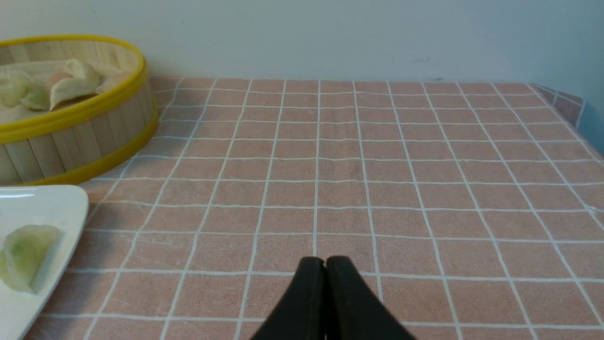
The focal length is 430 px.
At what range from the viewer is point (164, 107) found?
1.764ft

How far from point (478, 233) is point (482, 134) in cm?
17.3

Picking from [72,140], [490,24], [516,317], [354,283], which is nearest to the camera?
[354,283]

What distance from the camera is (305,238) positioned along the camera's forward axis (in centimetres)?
34.6

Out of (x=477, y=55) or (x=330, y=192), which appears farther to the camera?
(x=477, y=55)

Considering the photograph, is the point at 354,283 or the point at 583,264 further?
the point at 583,264

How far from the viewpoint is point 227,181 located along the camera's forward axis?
411 millimetres

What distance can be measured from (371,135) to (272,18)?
0.709 ft

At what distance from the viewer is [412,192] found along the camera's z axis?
39.6cm

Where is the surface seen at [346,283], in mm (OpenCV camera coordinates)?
(8, 24, 97)

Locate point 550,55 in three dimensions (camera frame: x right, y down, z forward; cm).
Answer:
(32.2, -16.4, 57.8)

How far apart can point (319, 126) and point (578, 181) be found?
0.881 feet

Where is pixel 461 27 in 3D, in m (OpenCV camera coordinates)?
(0.196, -0.196, 0.561)

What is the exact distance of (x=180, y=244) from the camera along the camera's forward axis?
34.1 cm

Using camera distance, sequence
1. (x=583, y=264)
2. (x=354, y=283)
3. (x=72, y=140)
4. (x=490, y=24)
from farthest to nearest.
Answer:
(x=490, y=24)
(x=72, y=140)
(x=583, y=264)
(x=354, y=283)

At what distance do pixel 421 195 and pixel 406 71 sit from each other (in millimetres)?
265

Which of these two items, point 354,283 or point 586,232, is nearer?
point 354,283

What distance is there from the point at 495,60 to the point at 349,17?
0.685 feet

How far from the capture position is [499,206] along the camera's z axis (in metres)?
0.38

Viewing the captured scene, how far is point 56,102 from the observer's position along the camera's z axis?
0.47 metres

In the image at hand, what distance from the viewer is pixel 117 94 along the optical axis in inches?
16.44

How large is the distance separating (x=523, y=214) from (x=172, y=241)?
0.29 m

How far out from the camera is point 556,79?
59.7 centimetres
